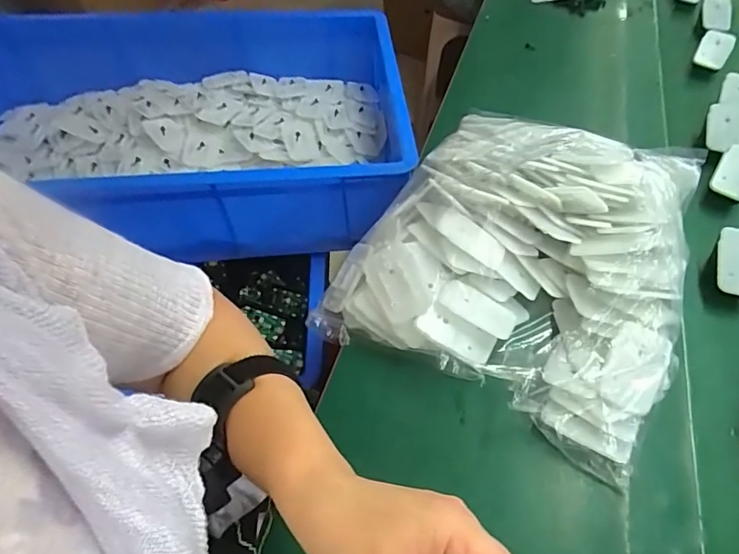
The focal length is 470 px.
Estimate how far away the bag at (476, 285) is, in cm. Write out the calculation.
Endpoints: (371, 226), (670, 382)
Actual size ~ 32.2 cm
Size in the image = sqrt((670 - 371)**2 + (382 - 226)**2) = 337 px
Depth = focal length * actual size / size in the image = 470 * 32.2 / 337 = 44.9 cm
